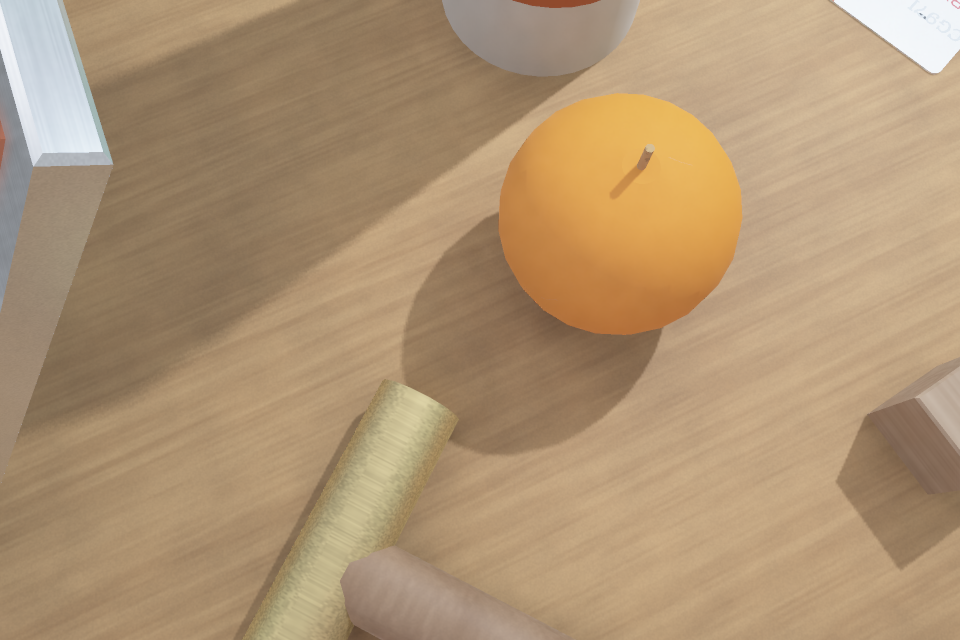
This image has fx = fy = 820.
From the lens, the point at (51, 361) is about 272mm away.
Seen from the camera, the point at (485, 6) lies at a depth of 280mm.
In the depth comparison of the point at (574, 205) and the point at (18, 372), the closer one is the point at (18, 372).
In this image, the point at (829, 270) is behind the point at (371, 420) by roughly 43mm.
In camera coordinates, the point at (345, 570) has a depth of 233mm.
